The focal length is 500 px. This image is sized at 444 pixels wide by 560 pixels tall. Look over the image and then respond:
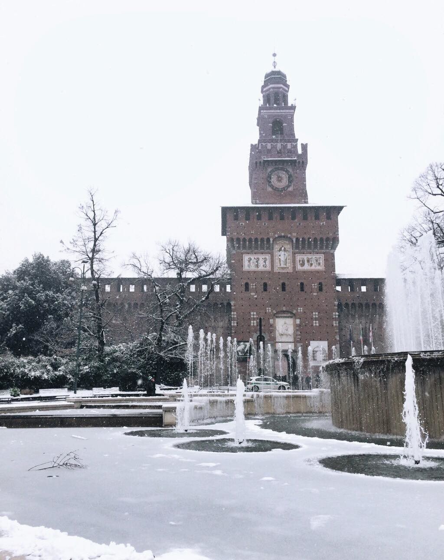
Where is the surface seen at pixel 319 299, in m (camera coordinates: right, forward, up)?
(7.18, 36.84, -1.42)

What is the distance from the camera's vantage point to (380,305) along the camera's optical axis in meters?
37.5

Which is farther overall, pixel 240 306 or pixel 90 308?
pixel 240 306

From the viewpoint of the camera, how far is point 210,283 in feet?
116

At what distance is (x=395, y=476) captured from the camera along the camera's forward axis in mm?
4875

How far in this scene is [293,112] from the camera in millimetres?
42062

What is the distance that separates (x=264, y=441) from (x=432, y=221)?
1879cm

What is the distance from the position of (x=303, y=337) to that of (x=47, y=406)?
969 inches

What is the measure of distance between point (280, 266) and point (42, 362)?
19.6 meters

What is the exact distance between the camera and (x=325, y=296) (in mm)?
36906

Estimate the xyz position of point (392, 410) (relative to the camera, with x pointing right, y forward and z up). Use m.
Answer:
(2.80, 8.19, -2.14)

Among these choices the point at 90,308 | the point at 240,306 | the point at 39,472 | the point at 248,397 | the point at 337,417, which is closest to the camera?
the point at 39,472

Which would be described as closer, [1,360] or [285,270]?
[1,360]

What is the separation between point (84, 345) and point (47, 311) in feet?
19.0

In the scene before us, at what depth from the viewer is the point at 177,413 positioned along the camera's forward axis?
998 cm

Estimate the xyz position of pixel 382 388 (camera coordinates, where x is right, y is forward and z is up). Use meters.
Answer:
(2.69, 8.37, -1.81)

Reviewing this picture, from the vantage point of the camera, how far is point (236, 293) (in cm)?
3712

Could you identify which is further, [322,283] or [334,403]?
[322,283]

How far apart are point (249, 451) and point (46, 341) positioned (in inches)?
1027

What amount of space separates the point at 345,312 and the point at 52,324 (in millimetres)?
20925

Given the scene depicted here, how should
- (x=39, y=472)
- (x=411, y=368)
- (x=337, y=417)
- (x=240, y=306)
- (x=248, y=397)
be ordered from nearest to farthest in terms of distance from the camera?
(x=39, y=472), (x=411, y=368), (x=337, y=417), (x=248, y=397), (x=240, y=306)

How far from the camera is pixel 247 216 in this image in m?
38.4

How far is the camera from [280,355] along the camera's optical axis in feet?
117
